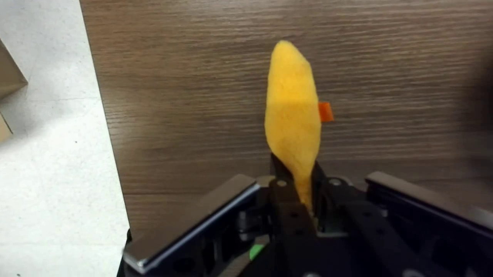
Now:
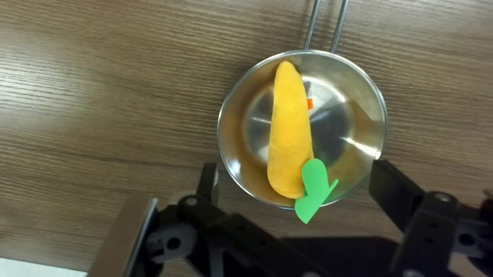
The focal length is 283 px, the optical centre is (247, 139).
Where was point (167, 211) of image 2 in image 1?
on the gripper
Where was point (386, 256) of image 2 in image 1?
on the gripper
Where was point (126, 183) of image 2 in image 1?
hidden
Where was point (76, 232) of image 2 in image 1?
out of view
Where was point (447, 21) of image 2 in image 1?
out of view
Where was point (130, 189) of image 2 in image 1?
hidden
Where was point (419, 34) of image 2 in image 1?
out of view
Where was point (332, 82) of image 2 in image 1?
out of view
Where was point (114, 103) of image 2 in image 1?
hidden
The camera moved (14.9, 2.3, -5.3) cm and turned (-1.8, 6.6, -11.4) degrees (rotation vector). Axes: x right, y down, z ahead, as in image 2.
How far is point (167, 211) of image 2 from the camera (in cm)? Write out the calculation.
Match in image 1: it moves with the camera, so can't triangulate
Depth by eye ≈ 11.7 cm
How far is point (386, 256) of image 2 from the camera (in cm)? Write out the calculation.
Match in image 1: it moves with the camera, so can't triangulate
Depth by eye ≈ 8.7 cm
